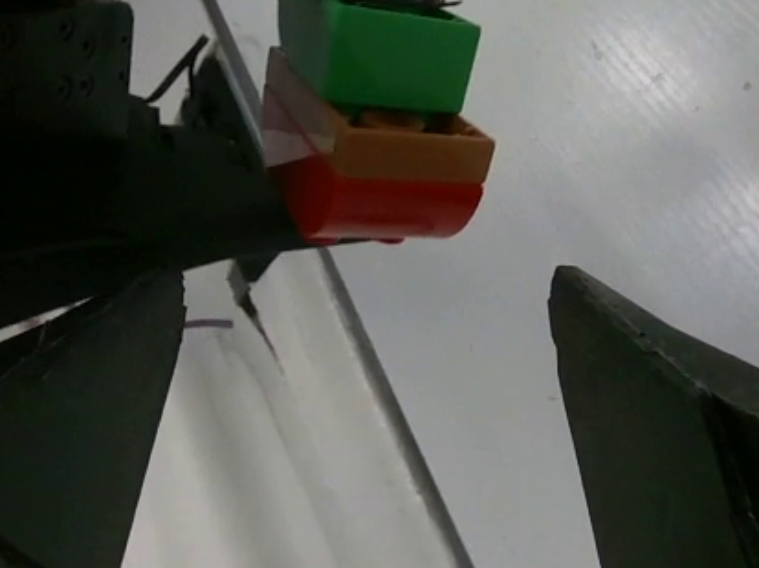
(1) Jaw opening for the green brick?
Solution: 1.9 centimeters
